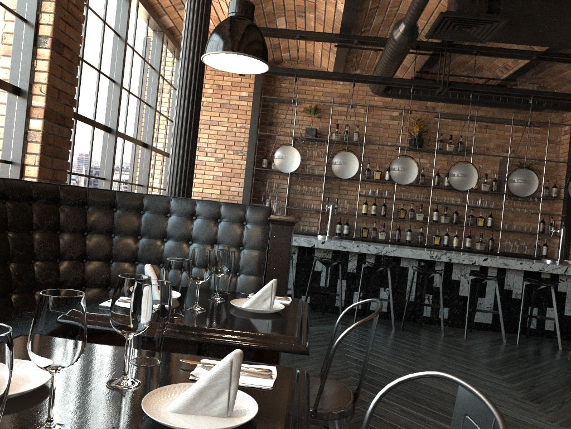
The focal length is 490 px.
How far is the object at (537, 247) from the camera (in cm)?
784.8
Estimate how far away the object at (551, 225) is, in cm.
783.9
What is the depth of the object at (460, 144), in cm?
790.6
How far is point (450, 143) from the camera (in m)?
7.85
